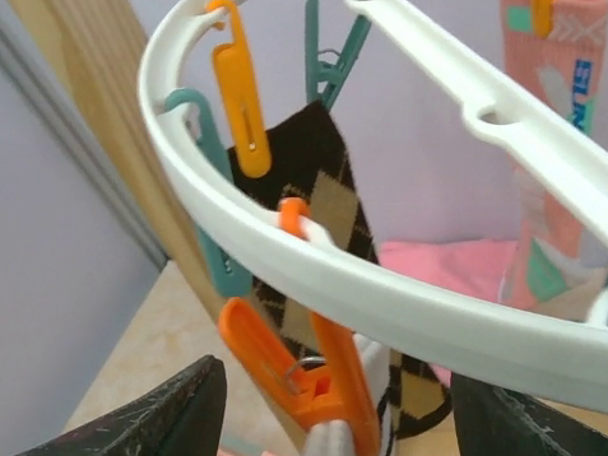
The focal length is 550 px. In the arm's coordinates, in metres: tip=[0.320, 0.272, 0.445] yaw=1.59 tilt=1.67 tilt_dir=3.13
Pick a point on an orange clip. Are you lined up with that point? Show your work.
Orange clip: pixel (233, 66)
Spot straight below the gripper: (337, 366)
Error right in the picture ≈ -0.032 m
Error up in the picture ≈ 0.122 m
Picture right, in the arm's axes = (cos(yaw), sin(yaw)) = (cos(1.59), sin(1.59)) = (-0.019, 1.000)
Picture up, in the arm's axes = (-sin(yaw), cos(yaw)) = (-1.000, -0.019)
Move = error right × picture right + error up × picture up = -0.032 × (-0.019, 1.000) + 0.122 × (-1.000, -0.019) = (-0.121, -0.034) m
Goal = tip + move = (0.320, 0.272) + (-0.121, -0.034) = (0.199, 0.238) m
Length of the move = √((-0.121)² + (-0.034)²) = 0.126 m
Lined up (within 0.02 m)? 0.126 ≥ 0.02, so no
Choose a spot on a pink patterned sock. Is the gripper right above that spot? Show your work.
Pink patterned sock: pixel (556, 63)
Spot straight below the gripper: (337, 366)
Error right in the picture ≈ 0.122 m
Error up in the picture ≈ 0.250 m
Picture right, in the arm's axes = (cos(yaw), sin(yaw)) = (cos(1.59), sin(1.59)) = (-0.019, 1.000)
Picture up, in the arm's axes = (-sin(yaw), cos(yaw)) = (-1.000, -0.019)
Move = error right × picture right + error up × picture up = 0.122 × (-0.019, 1.000) + 0.250 × (-1.000, -0.019) = (-0.252, 0.117) m
Goal = tip + move = (0.320, 0.272) + (-0.252, 0.117) = (0.068, 0.389) m
Length of the move = √((-0.252)² + 0.117²) = 0.278 m
Lined up (within 0.02 m)? 0.278 ≥ 0.02, so no
